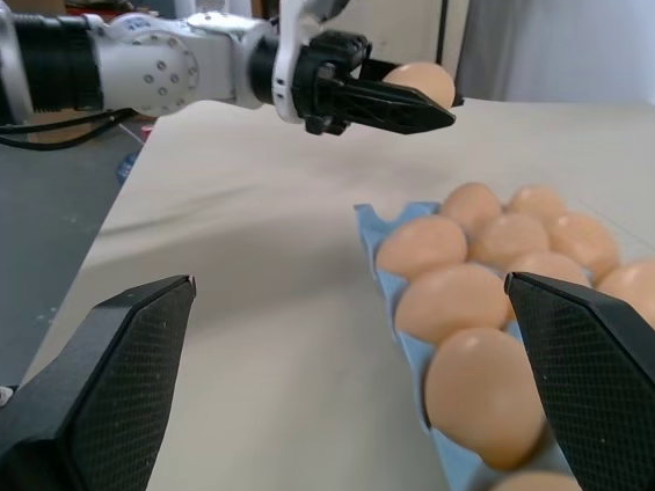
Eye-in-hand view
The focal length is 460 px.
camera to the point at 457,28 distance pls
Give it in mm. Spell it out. One thousand one hundred twenty-eight millimetres.
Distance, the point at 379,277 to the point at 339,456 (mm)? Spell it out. Eighty-nine millimetres.
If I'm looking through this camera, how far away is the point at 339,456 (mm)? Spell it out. One hundred seventy-nine millimetres.
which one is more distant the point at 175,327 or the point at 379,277 The point at 379,277.
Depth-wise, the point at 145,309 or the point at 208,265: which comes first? The point at 145,309.
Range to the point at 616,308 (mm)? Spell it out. Seventy-five millimetres.
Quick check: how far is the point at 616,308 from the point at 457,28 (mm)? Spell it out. One thousand two hundred seventeen millimetres.
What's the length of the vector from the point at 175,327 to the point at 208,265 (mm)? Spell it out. Two hundred sixteen millimetres.
